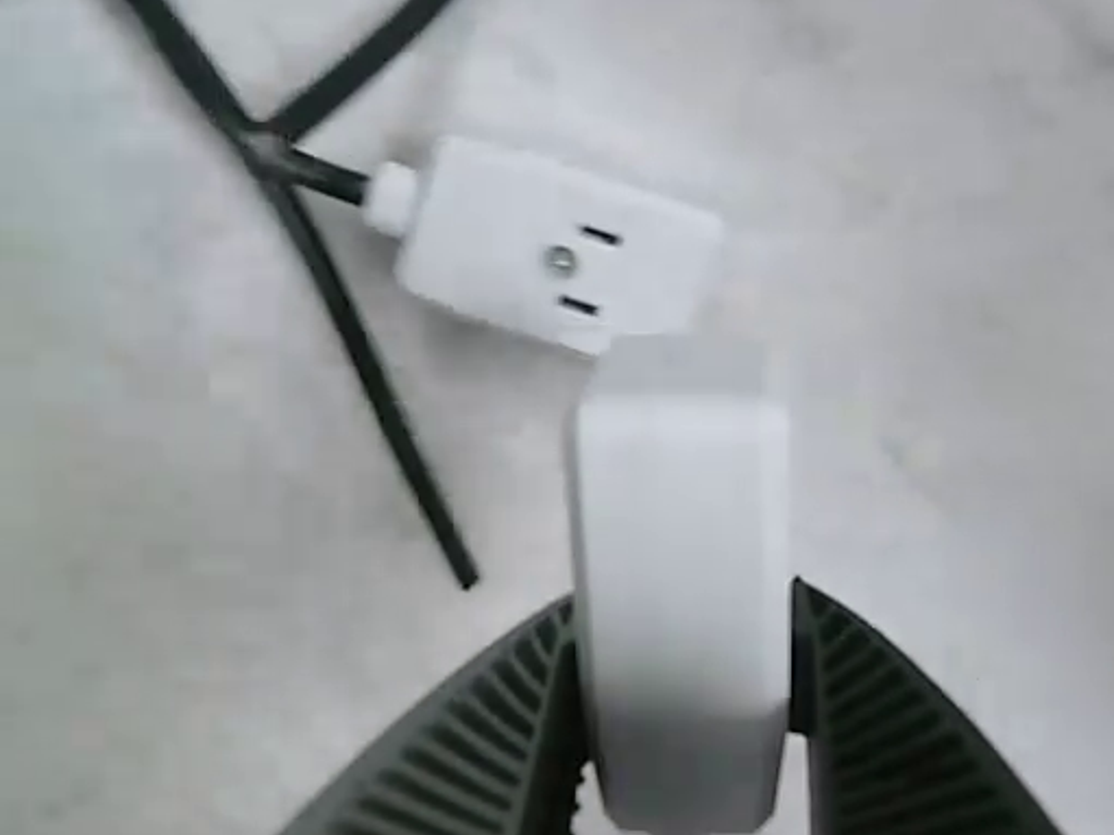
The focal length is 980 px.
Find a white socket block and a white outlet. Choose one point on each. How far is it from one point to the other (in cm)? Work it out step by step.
White socket block: pixel (681, 424), depth ≈ 9.5 cm
White outlet: pixel (530, 245), depth ≈ 15.7 cm
Difference across the image ≈ 3.9 cm
Depth difference = 15.7 - 9.5 = 6.2 cm
Distance = sqrt(difference across the image^2 + depth difference^2) = sqrt(3.9^2 + 6.2^2) = 7.3 cm
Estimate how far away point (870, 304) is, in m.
0.181
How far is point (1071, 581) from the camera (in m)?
0.201
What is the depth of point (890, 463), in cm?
19.3
